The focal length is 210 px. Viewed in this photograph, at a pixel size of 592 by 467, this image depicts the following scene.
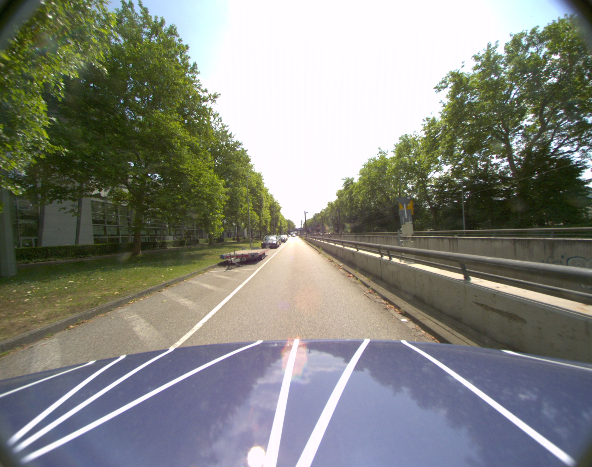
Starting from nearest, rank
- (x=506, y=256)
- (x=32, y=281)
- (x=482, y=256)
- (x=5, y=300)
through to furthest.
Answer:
1. (x=5, y=300)
2. (x=32, y=281)
3. (x=506, y=256)
4. (x=482, y=256)

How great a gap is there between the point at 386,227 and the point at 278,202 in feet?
121

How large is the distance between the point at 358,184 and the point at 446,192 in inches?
543

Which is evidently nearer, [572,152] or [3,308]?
[3,308]

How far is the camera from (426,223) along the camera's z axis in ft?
118

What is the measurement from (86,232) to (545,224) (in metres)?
53.3

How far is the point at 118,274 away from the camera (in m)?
9.07

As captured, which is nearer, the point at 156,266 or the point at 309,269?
the point at 309,269

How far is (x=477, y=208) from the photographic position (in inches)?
945

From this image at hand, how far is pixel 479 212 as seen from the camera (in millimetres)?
24498

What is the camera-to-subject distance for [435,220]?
100.0ft

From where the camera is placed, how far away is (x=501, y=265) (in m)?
10.4

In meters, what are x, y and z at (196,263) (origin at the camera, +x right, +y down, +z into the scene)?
(-5.97, 1.68, 12.41)

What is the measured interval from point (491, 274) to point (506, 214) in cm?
1538

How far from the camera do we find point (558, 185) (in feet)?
56.1

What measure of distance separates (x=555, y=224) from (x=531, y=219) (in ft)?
8.26

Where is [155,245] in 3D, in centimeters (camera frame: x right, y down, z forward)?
(-1941, 126, 2840)

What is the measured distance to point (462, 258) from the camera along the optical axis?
41.8 feet

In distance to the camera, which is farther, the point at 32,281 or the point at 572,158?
the point at 572,158

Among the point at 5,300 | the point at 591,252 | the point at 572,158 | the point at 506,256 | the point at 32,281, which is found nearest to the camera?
the point at 5,300

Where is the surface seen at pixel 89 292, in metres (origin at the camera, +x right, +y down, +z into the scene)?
(-6.47, 1.76, 6.48)

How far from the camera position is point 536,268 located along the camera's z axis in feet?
29.0

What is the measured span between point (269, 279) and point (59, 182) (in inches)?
594
